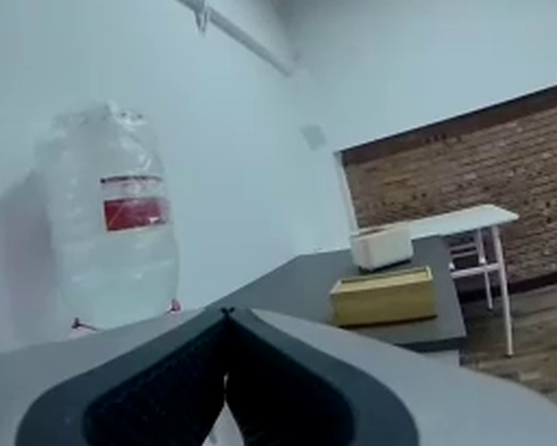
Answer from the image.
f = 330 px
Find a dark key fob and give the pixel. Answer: not in this picture
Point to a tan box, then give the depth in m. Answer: <386, 299>, 0.710 m
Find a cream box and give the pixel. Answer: <386, 249>
